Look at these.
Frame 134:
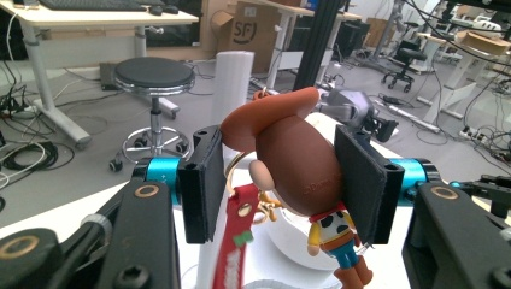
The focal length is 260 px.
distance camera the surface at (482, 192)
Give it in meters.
0.36 meters
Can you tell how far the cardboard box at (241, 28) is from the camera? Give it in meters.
2.34 meters
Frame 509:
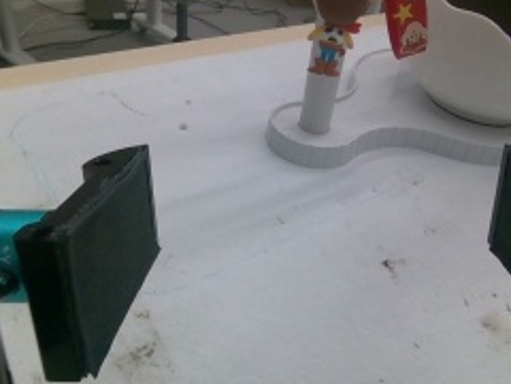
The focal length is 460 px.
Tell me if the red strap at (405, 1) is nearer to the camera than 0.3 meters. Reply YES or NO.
YES
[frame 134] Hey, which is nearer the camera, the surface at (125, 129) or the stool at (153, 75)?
the stool at (153, 75)
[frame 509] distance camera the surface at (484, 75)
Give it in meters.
0.28 meters
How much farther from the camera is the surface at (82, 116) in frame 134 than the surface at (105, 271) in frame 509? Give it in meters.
1.49 meters
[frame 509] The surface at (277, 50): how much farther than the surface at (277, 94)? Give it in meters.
0.07 meters
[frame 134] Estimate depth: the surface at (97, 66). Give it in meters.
2.11 meters
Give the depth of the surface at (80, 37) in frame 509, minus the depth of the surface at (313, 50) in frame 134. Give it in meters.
1.11 meters
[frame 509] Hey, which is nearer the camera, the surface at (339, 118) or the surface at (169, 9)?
the surface at (339, 118)
